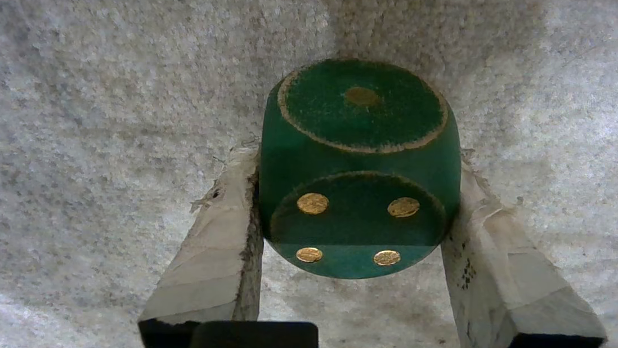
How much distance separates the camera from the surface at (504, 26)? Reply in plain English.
About 0.108 m from the camera.
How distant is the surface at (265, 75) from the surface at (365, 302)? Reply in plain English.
Best guess: 0.152 m.
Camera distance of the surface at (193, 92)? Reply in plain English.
Approximately 0.128 m.
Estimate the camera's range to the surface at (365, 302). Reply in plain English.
I'd estimate 0.216 m.
